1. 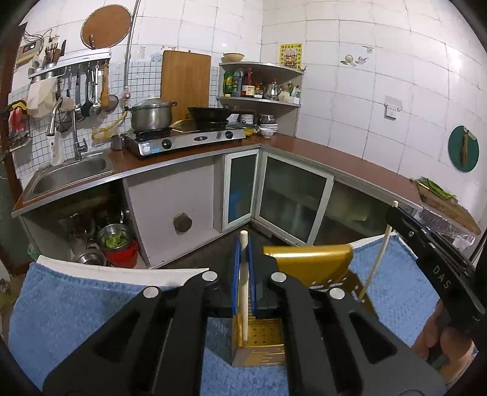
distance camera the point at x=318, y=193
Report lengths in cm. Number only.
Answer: 108.2
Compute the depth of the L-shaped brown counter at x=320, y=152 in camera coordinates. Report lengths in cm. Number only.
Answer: 124.0
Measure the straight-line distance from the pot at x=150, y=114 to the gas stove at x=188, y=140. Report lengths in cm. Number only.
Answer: 25.8
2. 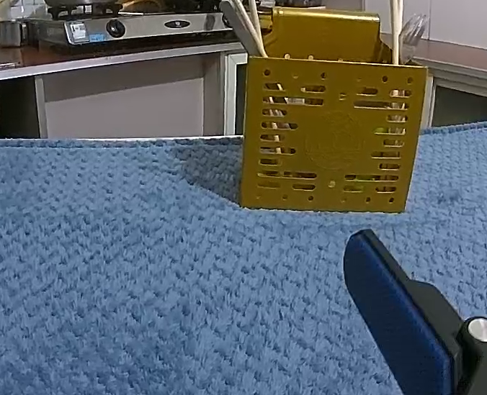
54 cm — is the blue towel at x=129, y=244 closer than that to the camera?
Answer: yes
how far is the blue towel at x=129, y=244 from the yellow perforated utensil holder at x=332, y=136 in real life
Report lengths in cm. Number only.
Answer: 18.0
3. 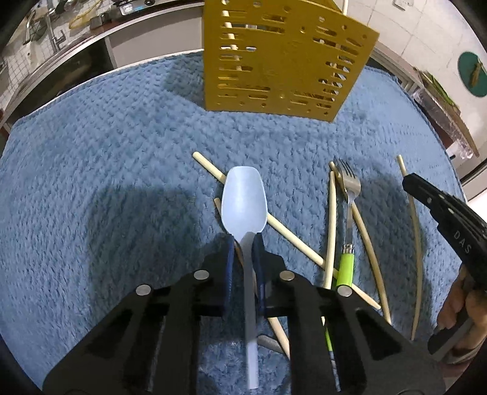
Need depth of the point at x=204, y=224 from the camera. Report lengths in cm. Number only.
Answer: 13.3
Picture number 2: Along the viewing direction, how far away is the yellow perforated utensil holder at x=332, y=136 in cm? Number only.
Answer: 35.7
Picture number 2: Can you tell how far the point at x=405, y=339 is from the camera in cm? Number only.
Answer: 8.2
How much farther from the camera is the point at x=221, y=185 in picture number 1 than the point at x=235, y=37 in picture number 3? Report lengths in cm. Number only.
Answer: 107.8
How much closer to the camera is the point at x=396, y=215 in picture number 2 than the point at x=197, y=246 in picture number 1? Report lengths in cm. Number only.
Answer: 87.0
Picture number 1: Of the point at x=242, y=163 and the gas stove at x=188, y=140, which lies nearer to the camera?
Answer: gas stove at x=188, y=140
